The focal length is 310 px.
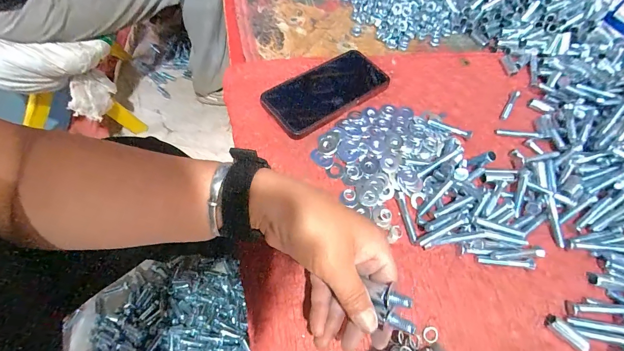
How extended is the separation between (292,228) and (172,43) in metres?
1.043

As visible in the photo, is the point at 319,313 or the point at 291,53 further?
the point at 291,53

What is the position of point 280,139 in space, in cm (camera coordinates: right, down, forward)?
(-3.8, -4.4, 37.6)

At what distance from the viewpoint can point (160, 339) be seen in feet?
1.964

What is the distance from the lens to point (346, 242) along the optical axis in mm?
217

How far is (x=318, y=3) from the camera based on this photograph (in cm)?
51.9

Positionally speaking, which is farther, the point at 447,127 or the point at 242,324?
the point at 242,324

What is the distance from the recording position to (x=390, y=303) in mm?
225

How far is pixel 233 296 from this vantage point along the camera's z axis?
672mm

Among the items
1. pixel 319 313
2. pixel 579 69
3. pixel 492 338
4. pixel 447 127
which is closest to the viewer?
pixel 319 313

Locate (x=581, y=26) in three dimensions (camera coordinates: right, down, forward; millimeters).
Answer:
(423, -234, 488)

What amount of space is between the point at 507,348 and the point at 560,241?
0.137 metres

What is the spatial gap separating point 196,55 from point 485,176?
79.7 cm

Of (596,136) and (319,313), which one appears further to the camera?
(596,136)

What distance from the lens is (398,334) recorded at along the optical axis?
0.916 ft

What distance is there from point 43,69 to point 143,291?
0.486 m

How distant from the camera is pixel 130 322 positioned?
2.086 feet

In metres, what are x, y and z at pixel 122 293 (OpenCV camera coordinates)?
(-0.410, 0.256, 0.673)

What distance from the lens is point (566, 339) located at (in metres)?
0.288

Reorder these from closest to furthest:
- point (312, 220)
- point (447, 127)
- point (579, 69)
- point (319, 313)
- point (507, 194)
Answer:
1. point (312, 220)
2. point (319, 313)
3. point (507, 194)
4. point (447, 127)
5. point (579, 69)

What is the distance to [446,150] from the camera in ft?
1.261

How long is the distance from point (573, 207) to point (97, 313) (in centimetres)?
84.6
